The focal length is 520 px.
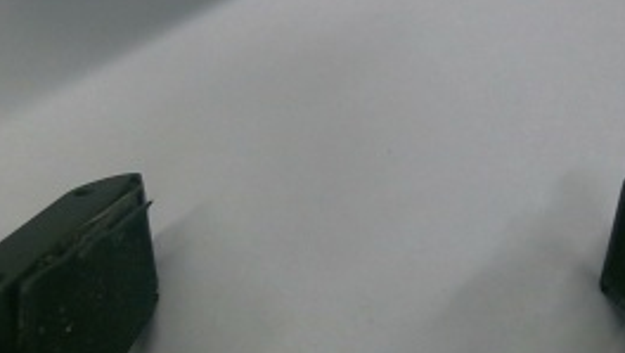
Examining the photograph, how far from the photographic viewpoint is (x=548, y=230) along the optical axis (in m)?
0.101

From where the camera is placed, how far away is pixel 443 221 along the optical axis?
0.103m

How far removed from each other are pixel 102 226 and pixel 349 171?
5.2cm

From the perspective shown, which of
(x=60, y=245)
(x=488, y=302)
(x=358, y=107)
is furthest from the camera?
(x=358, y=107)

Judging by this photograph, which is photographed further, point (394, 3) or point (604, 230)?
point (394, 3)

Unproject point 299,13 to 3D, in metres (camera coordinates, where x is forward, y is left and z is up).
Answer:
(0.131, 0.003, 0.040)

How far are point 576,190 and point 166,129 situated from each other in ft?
0.292

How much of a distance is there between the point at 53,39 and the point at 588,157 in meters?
0.127

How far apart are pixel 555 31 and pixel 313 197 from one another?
7.5 centimetres

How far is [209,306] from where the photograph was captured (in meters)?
0.096

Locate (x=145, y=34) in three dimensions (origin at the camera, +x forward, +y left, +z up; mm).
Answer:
(129, 40, 34)

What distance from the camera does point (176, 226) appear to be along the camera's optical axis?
0.105 metres

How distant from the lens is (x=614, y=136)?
0.111 m

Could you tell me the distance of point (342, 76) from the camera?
121 mm

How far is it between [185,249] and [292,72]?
48mm

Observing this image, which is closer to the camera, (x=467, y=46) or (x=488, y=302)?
(x=488, y=302)

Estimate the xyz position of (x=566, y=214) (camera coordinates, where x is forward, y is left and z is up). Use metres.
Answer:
(0.102, -0.053, -0.008)

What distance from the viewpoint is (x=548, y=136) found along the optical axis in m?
0.112

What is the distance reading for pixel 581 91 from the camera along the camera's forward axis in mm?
117

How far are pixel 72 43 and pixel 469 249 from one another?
0.339 ft

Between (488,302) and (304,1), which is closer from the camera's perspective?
(488,302)

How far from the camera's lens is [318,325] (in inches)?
3.69

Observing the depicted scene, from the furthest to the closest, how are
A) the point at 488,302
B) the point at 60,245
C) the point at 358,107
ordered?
1. the point at 358,107
2. the point at 488,302
3. the point at 60,245
